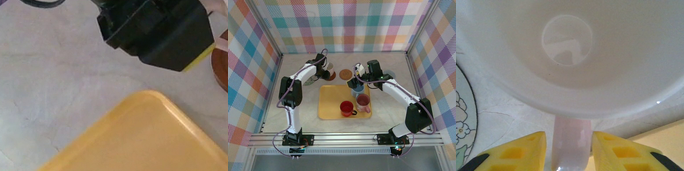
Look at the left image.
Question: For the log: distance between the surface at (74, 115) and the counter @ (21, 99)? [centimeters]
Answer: They're about 9.5 cm apart.

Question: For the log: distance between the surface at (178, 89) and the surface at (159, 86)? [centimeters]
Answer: They're about 2.3 cm apart.

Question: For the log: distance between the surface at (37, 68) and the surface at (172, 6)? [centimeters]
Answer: They're about 29.3 cm apart.

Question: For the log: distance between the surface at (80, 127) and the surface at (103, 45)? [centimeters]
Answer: They're about 12.4 cm apart.

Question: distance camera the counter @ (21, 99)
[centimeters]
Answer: Approximately 47.3 cm.

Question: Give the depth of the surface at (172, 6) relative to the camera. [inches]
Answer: About 9.6 in from the camera.

